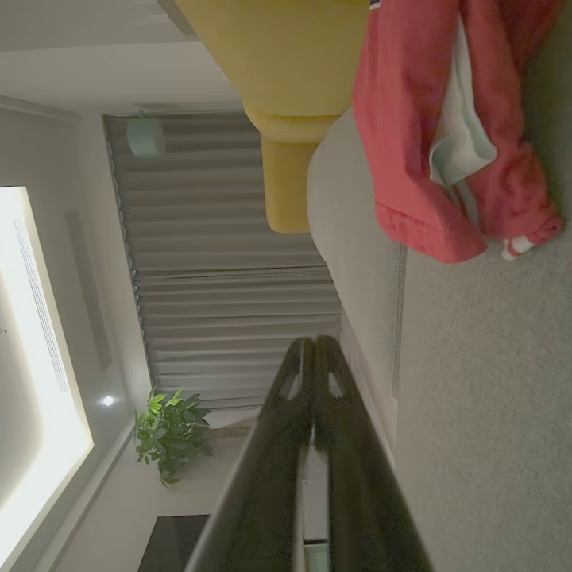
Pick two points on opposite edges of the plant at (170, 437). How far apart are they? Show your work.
Physical span ≈ 60.9 cm
Edges: (135, 440), (206, 435)
Span in pixels = √((206 − 135)² + (440 − 435)²) = 71 px
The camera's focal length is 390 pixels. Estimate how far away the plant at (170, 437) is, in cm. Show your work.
Depth = focal length × physical span ÷ span in pixels = 390 × 60.9 ÷ 71 = 334.5 cm
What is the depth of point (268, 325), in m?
4.033
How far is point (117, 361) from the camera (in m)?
4.062
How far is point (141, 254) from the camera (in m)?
3.732
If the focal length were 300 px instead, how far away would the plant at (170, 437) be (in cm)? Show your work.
Depth = focal length × physical span ÷ span in pixels = 300 × 60.9 ÷ 71 = 257.3 cm
